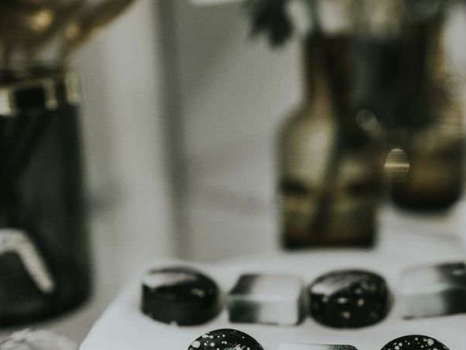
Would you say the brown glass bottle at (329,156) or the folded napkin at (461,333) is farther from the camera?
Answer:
The brown glass bottle
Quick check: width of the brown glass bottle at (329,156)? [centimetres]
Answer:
Around 5.5 cm
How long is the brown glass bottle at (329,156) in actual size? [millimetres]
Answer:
Around 109 mm
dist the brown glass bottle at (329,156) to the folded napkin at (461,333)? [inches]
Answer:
Around 7.4 in
